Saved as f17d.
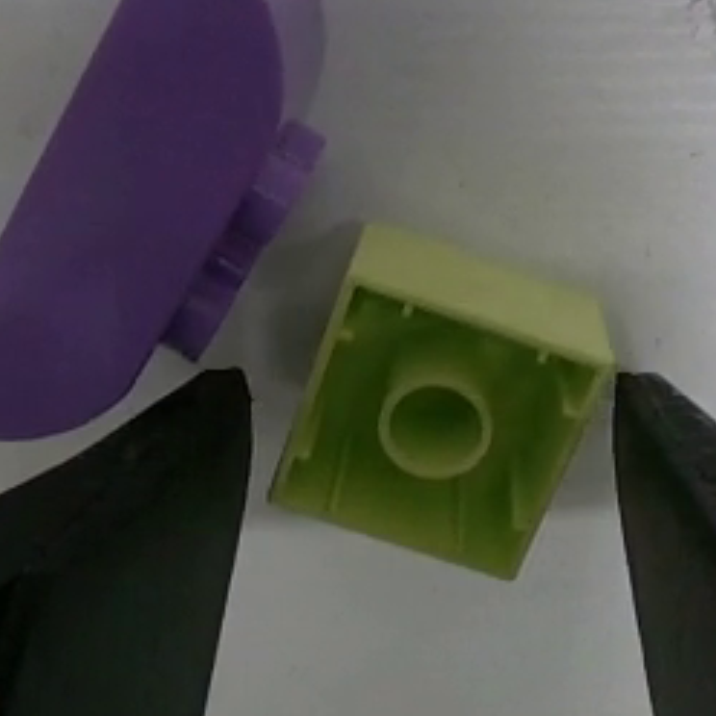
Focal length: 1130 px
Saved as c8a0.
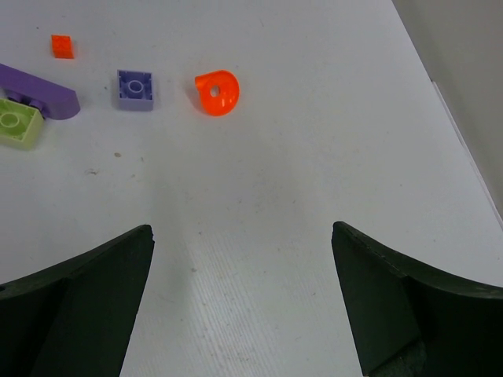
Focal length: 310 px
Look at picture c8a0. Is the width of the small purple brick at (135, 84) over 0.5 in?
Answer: yep
